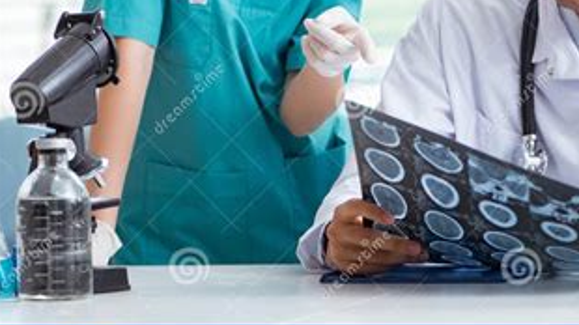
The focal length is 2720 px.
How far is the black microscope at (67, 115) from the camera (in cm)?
320.8
